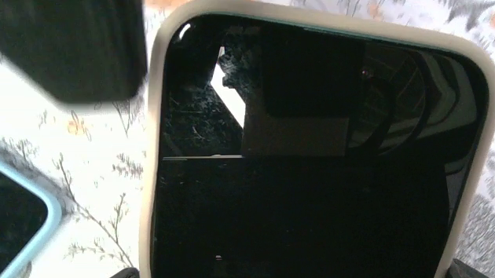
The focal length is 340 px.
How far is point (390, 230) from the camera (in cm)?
8.4
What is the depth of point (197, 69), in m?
0.070
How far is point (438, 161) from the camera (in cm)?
7.8
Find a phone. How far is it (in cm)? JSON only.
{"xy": [322, 112], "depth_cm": 7.6}
